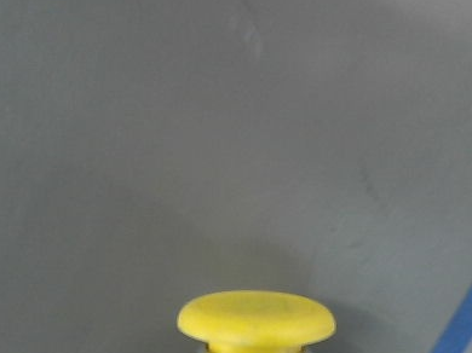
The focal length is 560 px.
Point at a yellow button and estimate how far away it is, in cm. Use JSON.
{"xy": [252, 329], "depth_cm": 13.5}
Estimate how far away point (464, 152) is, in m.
0.170
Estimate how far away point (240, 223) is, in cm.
16.6
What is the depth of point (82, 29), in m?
0.154
